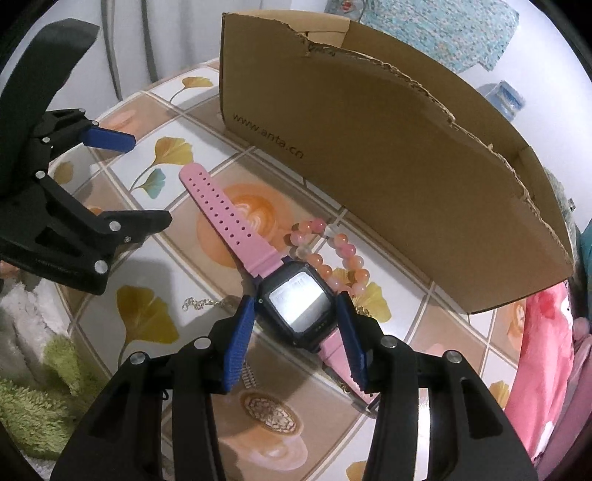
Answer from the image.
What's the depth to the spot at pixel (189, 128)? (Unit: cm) About 18.3 cm.
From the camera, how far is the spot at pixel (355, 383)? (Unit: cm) About 11.6 cm.
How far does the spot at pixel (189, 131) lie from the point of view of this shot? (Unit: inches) About 7.1 in.
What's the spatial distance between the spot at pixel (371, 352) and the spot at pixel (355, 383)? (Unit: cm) About 6.2 cm.
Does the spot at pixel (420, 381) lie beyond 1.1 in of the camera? Yes.
